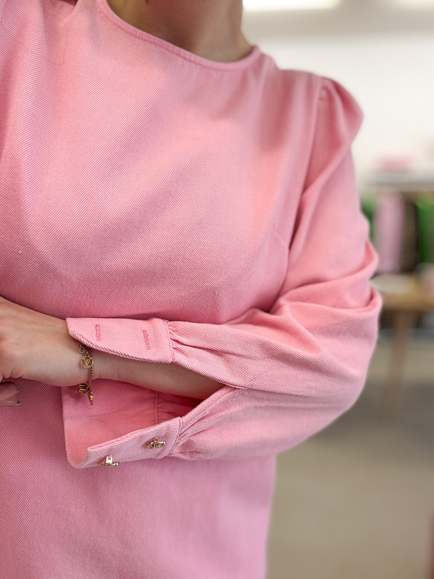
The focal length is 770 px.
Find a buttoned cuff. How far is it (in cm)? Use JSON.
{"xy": [131, 446], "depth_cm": 66.4}
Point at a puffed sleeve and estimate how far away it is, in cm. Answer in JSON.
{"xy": [275, 342], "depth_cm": 69.5}
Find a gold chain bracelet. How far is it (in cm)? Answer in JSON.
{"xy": [90, 366], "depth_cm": 66.3}
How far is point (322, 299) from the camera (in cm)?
74.2
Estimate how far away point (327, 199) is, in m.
0.77
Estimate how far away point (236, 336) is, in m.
0.69
